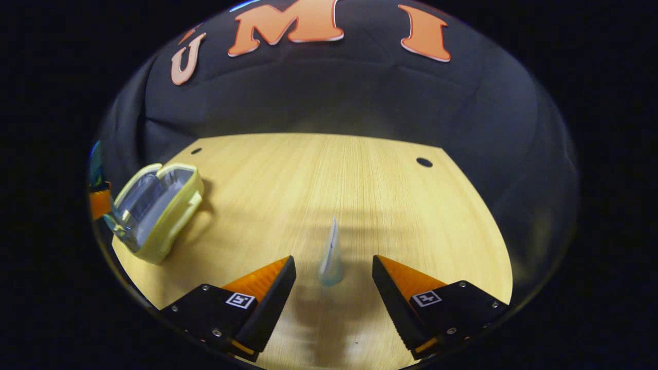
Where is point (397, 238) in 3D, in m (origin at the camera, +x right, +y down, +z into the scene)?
(0.106, 0.087, 0.234)

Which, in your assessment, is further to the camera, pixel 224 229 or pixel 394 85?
pixel 394 85

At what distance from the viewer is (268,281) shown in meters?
0.10

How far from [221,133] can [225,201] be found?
1.503ft

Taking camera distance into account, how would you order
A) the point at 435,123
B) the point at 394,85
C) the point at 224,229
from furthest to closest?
the point at 435,123
the point at 394,85
the point at 224,229

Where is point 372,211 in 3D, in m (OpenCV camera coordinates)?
(0.075, 0.043, 0.279)

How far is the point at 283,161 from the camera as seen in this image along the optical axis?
0.41 m

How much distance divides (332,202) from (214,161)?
1.325 feet

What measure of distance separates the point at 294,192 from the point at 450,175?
16.23 inches

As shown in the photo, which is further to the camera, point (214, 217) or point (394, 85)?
point (394, 85)

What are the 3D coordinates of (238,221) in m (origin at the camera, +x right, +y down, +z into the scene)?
(-0.163, 0.063, 0.259)

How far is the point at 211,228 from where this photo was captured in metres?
0.24

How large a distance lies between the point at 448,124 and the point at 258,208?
624 millimetres

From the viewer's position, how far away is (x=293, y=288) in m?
0.17

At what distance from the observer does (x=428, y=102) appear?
0.37m

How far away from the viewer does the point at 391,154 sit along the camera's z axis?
0.44 m

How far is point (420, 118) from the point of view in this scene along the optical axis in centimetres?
42.6

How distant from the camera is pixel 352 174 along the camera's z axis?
0.36 metres

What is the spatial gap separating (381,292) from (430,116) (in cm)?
55.2

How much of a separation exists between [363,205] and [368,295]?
174mm

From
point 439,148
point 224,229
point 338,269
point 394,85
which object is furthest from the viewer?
point 439,148

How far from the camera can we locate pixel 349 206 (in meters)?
0.29

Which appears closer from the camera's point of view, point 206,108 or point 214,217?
point 214,217
